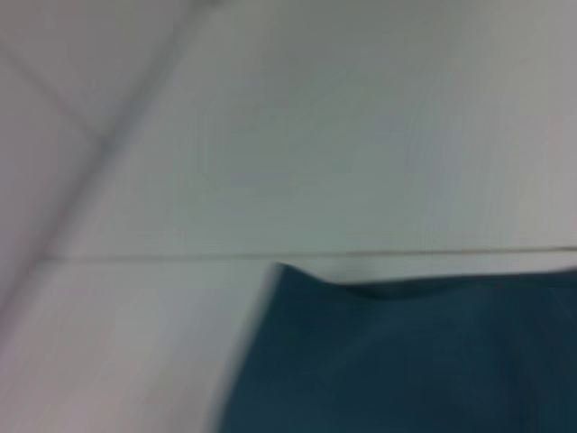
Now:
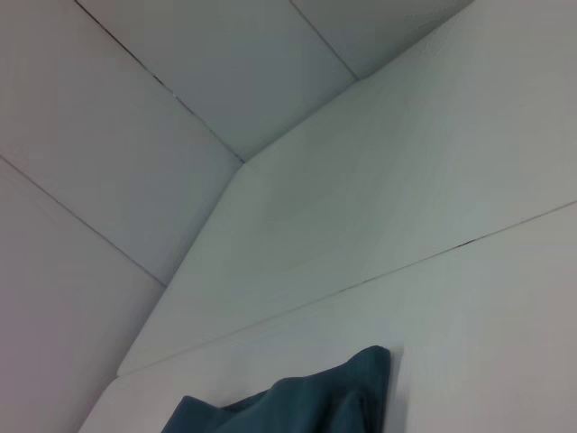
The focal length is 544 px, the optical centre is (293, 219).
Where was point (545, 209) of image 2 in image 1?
out of view
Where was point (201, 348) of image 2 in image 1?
[151, 259]
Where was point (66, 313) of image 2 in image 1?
out of view
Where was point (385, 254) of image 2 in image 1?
[430, 220]
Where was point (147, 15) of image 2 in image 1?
out of view
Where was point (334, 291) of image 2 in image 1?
[351, 249]
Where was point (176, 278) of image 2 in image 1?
[112, 140]
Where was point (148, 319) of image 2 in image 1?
[73, 187]
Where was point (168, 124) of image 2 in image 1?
out of view
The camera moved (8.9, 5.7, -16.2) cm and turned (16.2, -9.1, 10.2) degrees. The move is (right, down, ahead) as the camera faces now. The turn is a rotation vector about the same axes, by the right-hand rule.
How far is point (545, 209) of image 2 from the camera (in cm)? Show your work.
Same point in image 1: out of view, so can't triangulate
Depth by eye ≈ 42.6 cm
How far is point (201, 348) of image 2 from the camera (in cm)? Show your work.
Same point in image 1: (151, 259)
Lens distortion: small
Corrected for the turn = (151, 259) rotated by (-16.2, 9.1, -10.2) degrees = (258, 436)
Disparity in y = 436 - 348 = 88 px
Pixels from centre = 436 - 219 = 217 px
Depth = (focal length · move down - pixels from centre · move ahead) / disparity = (544 · 5.7 - 217 · (-16.2)) / 88 = (3100.8 - (-3515.4)) / 88 = 6616.2 / 88 = 75.2 cm
